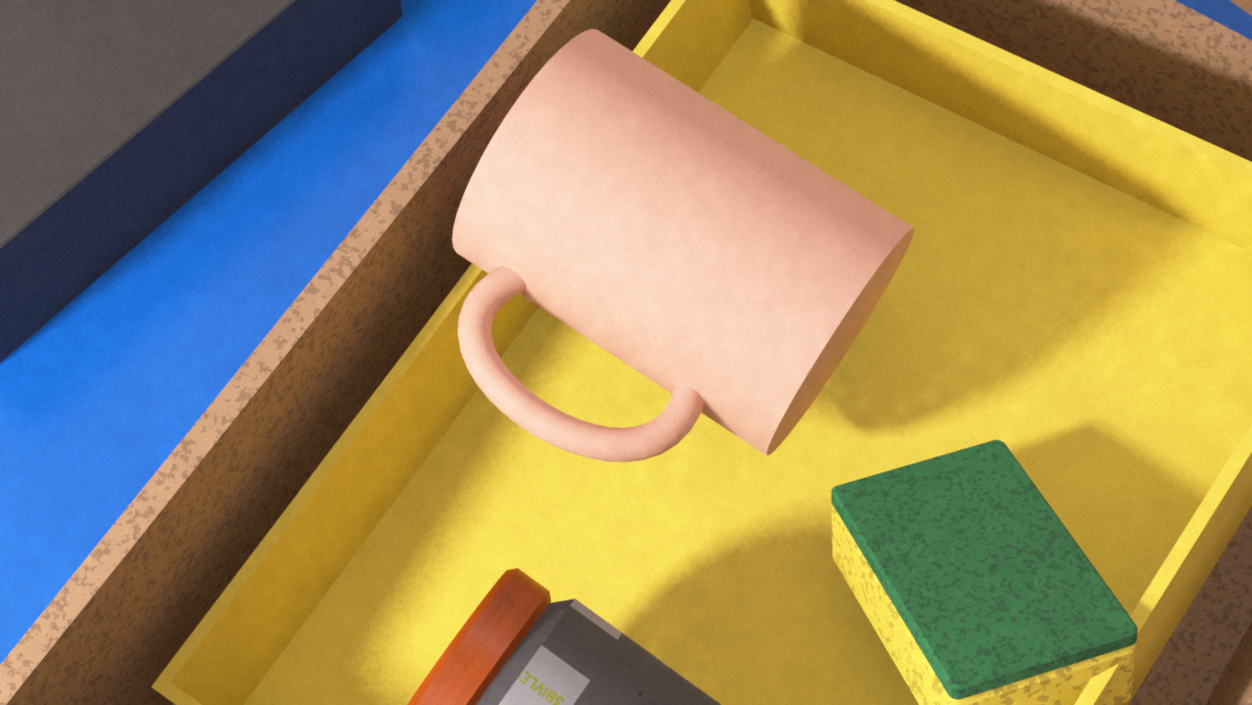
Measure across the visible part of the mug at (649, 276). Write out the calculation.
Actual size ≈ 11.0 cm
Edges: (546, 441), (745, 123)
Size in the image = √((745 − 546)² + (441 − 123)²) = 375 px
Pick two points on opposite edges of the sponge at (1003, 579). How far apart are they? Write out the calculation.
Actual size ≈ 6.1 cm
Edges: (887, 649), (1073, 538)
Size in the image = √((1073 − 887)² + (649 − 538)²) = 217 px
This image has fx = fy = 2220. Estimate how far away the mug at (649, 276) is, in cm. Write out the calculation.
Distance = focal length × actual size / size in the image = 2220 × 11.0 / 375 = 65.1 cm
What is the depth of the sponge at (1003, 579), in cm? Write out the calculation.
Distance = focal length × actual size / size in the image = 2220 × 6.1 / 217 = 62.4 cm
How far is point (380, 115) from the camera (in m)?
0.824
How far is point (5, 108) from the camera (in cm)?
75.1
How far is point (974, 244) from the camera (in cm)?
71.8
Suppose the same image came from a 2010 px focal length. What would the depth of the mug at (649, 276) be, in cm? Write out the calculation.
Distance = focal length × actual size / size in the image = 2010 × 11.0 / 375 = 59.0 cm
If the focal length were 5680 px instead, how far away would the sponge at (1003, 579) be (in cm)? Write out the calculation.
Distance = focal length × actual size / size in the image = 5680 × 6.1 / 217 = 159.7 cm
